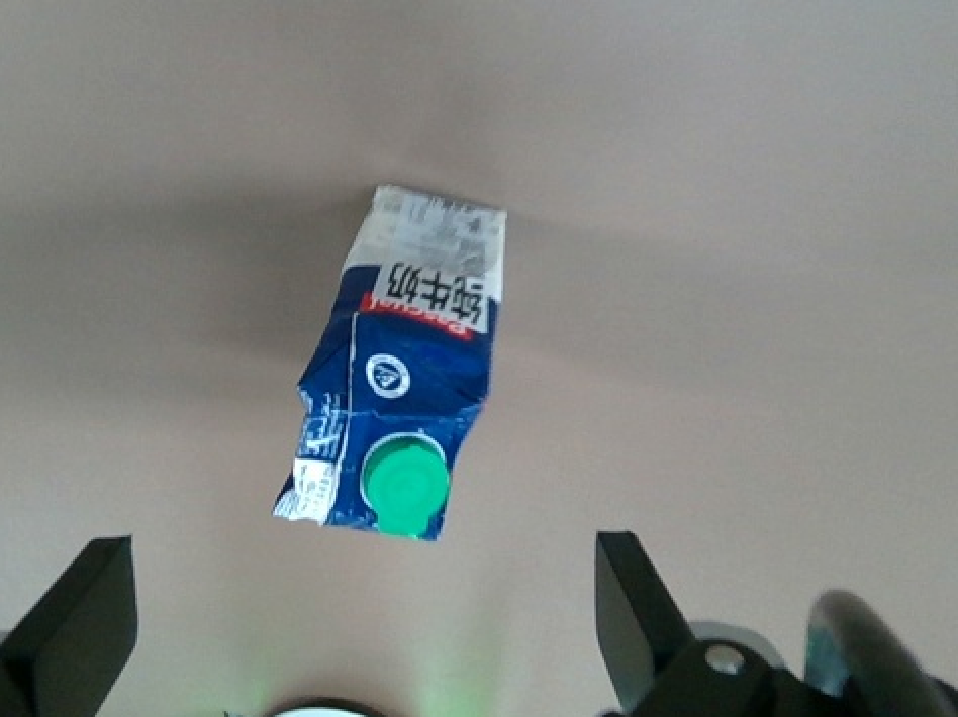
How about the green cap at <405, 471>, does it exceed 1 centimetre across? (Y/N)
Y
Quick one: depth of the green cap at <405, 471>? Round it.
About 0.28 metres
